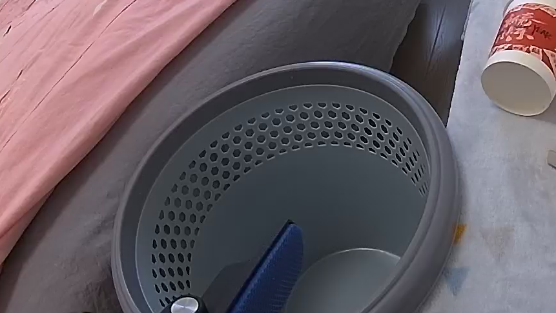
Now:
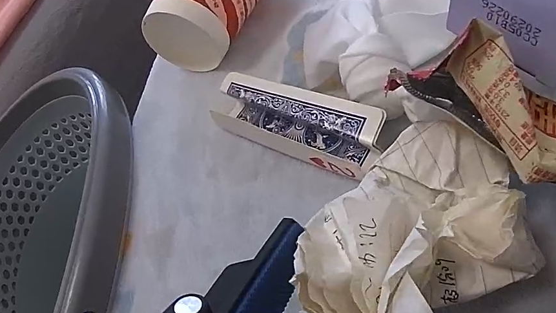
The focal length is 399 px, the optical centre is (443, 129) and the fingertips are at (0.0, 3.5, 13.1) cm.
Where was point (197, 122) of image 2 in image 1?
[524, 154]
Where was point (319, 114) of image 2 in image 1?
out of view
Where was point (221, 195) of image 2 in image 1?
[555, 212]
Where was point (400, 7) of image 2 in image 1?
out of view
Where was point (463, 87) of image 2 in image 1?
out of view
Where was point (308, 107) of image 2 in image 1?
out of view
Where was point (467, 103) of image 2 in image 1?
out of view
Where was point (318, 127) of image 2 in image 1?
out of view
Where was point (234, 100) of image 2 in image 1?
out of view
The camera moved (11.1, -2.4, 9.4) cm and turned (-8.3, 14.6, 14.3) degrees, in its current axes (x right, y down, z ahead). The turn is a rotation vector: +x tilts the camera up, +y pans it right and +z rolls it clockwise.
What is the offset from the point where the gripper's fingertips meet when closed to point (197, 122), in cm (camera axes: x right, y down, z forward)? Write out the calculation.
Same point in image 1: (524, 154)
Lens distortion: too large to triangulate
Depth by eye ~ 17.8 cm
Right of the camera ~ -12.8 cm
Down from the camera ~ -0.3 cm
From the fingertips = (right, down, depth) - fingertips = (-12.8, -0.3, 17.8) - (0.0, 3.5, 13.1) = (-12.8, -3.8, 4.7) cm
Would the fingertips close on that exact spot? no
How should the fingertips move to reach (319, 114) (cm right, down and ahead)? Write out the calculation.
Same point in image 1: out of view, so can't triangulate
Depth by eye ~ 15.6 cm
Right of the camera ~ -5.0 cm
Down from the camera ~ -0.6 cm
From the fingertips = (right, down, depth) - fingertips = (-5.0, -0.6, 15.6) - (0.0, 3.5, 13.1) = (-5.0, -4.1, 2.5) cm
Would the fingertips close on that exact spot? no
